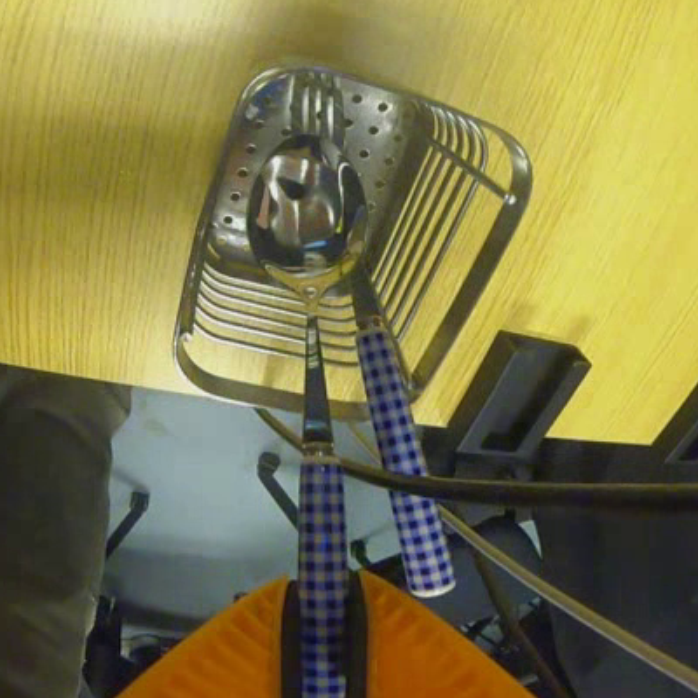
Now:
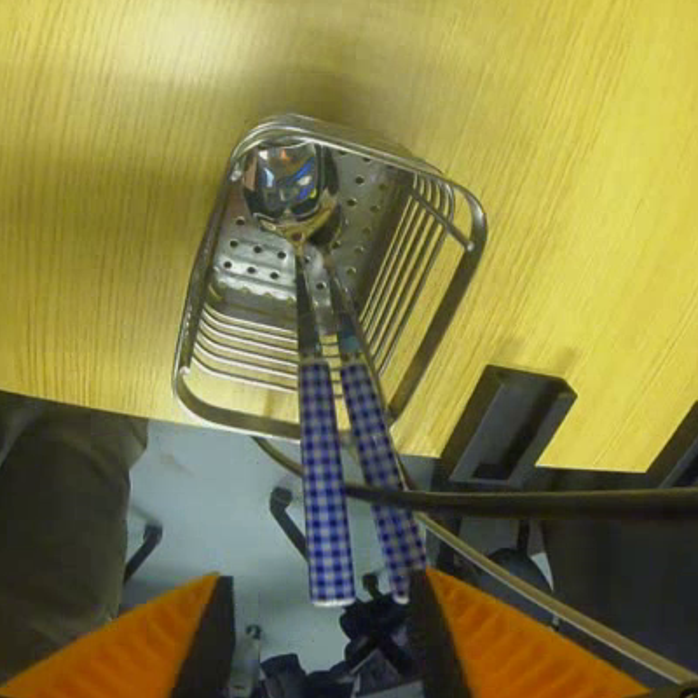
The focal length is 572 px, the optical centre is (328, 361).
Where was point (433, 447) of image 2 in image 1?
[441, 416]
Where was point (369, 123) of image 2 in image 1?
[380, 80]
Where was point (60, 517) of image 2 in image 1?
[47, 491]
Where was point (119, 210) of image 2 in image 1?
[110, 167]
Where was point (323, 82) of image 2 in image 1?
[328, 47]
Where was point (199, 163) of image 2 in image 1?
[196, 124]
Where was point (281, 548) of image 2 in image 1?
[269, 515]
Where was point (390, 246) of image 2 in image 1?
[406, 202]
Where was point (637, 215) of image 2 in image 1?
[657, 182]
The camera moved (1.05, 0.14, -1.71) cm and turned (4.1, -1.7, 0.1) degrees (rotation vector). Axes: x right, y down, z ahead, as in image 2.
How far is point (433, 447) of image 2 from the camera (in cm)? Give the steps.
In image 1: (441, 416)
Lens distortion: too large to triangulate
Depth by eye ≈ 34.9 cm
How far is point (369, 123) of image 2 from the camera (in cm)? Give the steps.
In image 1: (380, 80)
Lens distortion: too large to triangulate
Depth by eye ≈ 22.9 cm
